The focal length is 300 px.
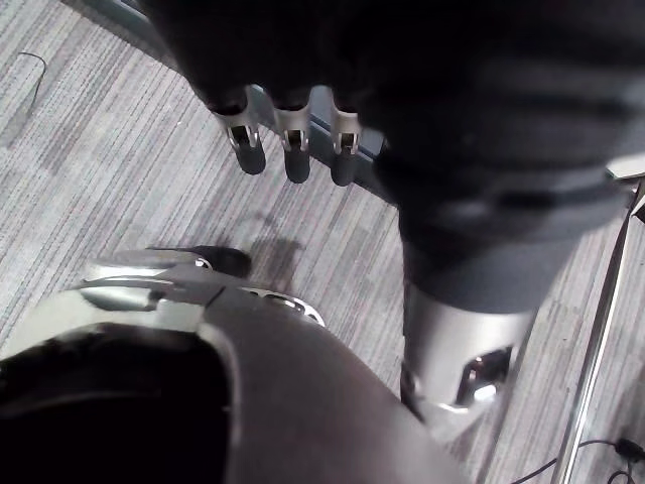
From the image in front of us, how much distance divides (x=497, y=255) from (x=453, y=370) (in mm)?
38

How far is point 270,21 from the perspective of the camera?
6.5 centimetres

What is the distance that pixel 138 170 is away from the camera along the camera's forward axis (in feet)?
1.738

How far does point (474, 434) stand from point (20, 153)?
100.7cm

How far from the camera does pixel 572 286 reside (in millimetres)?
754

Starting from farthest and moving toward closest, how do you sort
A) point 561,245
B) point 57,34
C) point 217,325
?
1. point 57,34
2. point 217,325
3. point 561,245

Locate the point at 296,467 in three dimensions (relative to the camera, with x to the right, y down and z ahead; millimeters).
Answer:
(-8, 50, 70)

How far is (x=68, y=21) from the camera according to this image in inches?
20.12

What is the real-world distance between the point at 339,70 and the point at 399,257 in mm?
600

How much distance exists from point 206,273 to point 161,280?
0.052m

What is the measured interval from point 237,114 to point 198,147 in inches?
19.24

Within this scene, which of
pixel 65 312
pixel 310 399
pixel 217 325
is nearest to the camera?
pixel 310 399

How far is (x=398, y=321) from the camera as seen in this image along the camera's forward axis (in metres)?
0.644

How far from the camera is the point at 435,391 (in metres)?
0.091

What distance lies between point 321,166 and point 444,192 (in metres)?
0.574

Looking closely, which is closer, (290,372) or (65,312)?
(290,372)

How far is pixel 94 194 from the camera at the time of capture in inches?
20.07

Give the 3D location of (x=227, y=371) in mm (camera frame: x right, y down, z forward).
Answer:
(-34, 39, 100)

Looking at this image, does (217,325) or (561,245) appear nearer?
(561,245)

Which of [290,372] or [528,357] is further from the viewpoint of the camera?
[528,357]

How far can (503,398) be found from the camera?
27.45 inches

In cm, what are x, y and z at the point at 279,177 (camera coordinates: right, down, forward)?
(-10.0, -14.2, 59.1)

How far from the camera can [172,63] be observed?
54.7 cm
